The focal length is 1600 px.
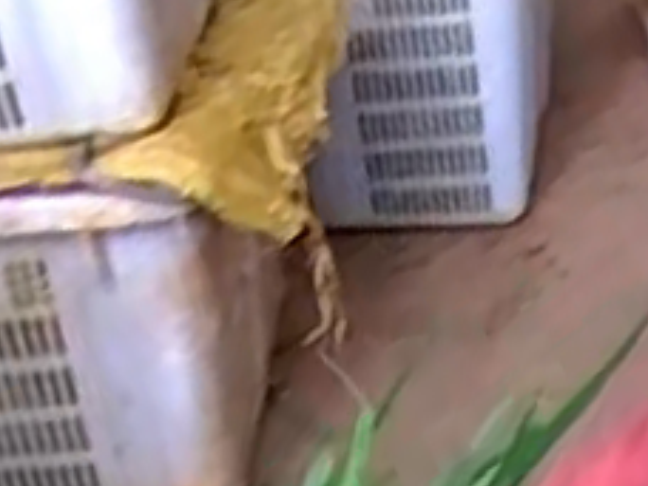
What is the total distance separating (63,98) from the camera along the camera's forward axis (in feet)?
3.671

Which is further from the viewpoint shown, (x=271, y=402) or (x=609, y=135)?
(x=609, y=135)

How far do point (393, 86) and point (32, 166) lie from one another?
0.553m

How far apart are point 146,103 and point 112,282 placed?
12.7cm

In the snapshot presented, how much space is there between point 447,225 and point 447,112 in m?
0.153

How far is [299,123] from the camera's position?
1.206 m

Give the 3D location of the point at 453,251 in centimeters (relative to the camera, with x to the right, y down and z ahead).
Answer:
(13.4, 0.9, 165.2)

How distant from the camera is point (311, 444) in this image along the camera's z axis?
4.561ft

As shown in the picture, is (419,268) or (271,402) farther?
(419,268)

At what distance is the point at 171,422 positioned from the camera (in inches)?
47.69

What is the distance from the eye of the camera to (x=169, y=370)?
3.891 ft

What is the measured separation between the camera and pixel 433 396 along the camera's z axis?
136.3 centimetres

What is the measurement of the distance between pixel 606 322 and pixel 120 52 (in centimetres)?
57.3

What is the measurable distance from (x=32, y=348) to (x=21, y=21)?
0.242 meters

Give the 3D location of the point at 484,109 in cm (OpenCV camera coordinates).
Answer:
(15.7, -13.0, 155.3)

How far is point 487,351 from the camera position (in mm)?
1428

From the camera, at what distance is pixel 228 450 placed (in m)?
1.261

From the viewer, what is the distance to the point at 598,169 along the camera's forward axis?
1.727 metres

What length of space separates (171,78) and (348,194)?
0.545m

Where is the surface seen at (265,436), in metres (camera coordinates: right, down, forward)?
(-0.049, 0.164, 1.378)
